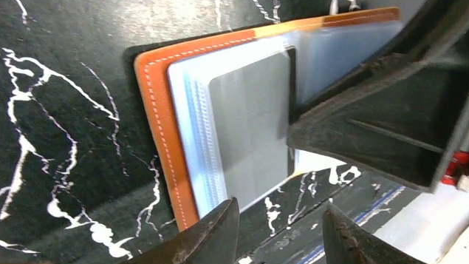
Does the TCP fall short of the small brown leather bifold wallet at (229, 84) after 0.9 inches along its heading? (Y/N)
Y.

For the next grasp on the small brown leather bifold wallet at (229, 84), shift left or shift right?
Left.

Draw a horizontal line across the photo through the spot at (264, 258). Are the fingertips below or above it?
Above.

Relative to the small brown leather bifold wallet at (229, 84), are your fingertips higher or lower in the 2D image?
Lower.

